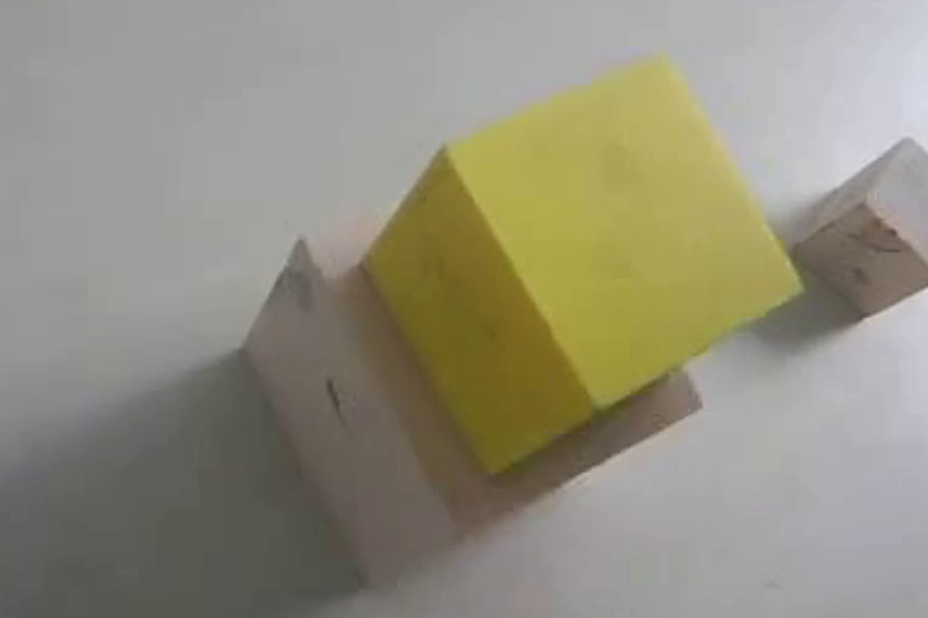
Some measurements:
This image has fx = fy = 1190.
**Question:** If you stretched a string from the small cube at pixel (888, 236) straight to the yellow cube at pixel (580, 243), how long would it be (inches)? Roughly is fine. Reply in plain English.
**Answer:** Straight-line distance, the small cube at pixel (888, 236) to the yellow cube at pixel (580, 243): 8 inches.

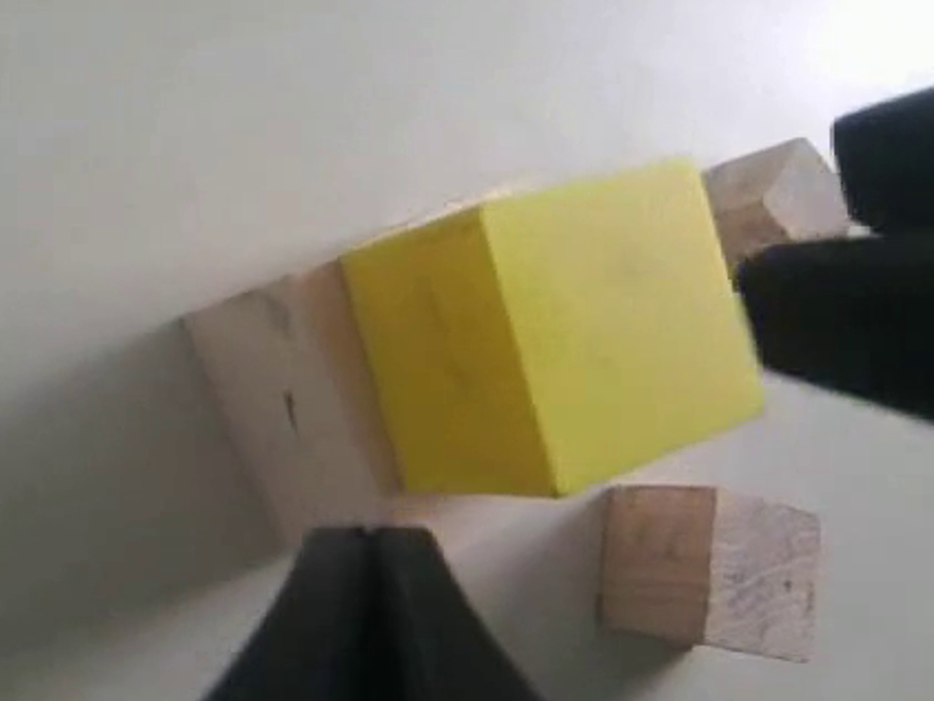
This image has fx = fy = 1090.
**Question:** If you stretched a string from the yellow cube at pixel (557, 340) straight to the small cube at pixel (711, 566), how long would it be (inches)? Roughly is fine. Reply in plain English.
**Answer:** Straight-line distance, the yellow cube at pixel (557, 340) to the small cube at pixel (711, 566): 6 inches.

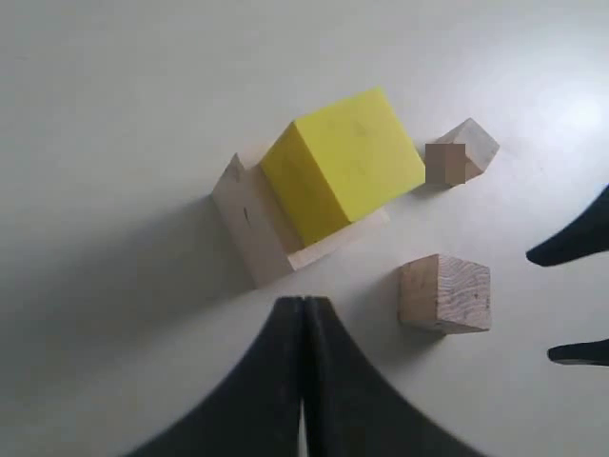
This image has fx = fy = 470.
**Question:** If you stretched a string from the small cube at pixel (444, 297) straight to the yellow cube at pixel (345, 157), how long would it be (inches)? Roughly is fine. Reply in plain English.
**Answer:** Straight-line distance, the small cube at pixel (444, 297) to the yellow cube at pixel (345, 157): 6 inches.

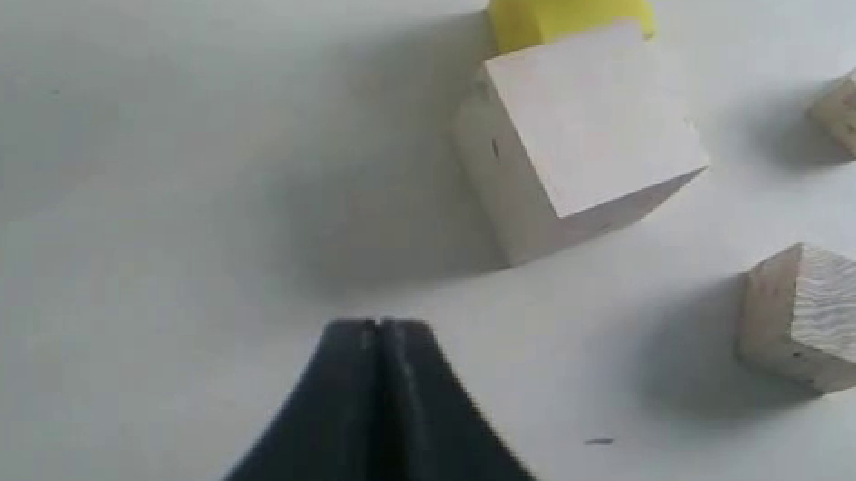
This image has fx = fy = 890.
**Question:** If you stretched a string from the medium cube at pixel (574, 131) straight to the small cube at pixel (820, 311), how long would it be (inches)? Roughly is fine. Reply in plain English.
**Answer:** Straight-line distance, the medium cube at pixel (574, 131) to the small cube at pixel (820, 311): 6 inches.

